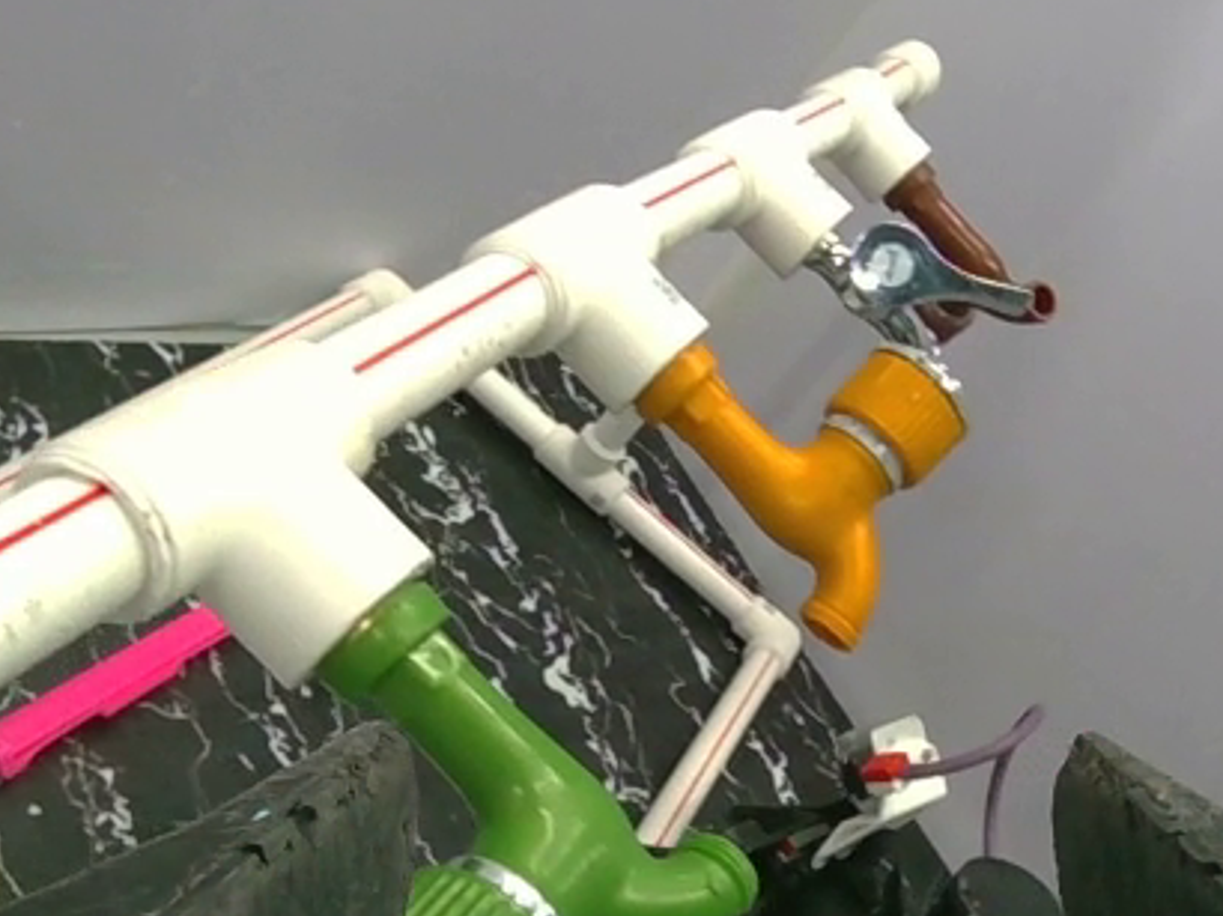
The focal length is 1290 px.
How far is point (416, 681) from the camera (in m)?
0.240
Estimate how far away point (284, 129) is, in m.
0.740
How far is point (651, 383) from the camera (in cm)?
36.1
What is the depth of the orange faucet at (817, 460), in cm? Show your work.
Real span ≈ 6.8 cm
Opposite edges: (749, 514), (933, 371)
Apparent span = √((933 − 749)² + (514 − 371)²) = 233 px
Distance = focal length × real span / apparent span = 1290 × 6.8 / 233 = 37.6 cm
